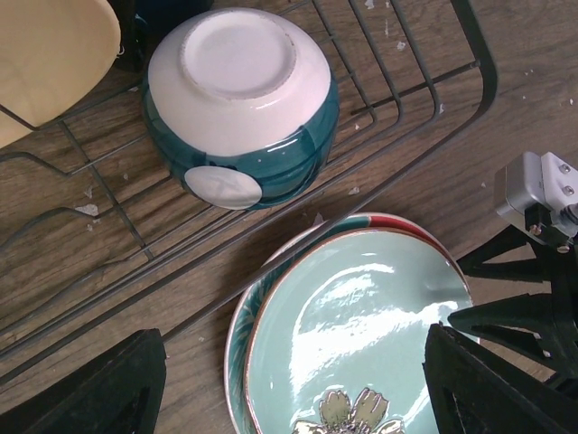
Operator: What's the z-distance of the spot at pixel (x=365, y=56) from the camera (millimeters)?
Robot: That's 297 mm.
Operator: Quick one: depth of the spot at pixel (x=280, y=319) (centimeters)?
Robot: Somewhere near 24.6 cm.
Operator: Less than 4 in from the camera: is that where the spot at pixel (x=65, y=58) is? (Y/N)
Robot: N.
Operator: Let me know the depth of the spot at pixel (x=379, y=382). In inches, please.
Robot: Depth: 11.1 in.
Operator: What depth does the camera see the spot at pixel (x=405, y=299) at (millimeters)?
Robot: Roughly 288 mm.
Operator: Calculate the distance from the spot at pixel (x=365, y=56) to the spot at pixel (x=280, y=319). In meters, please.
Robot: ~0.224 m
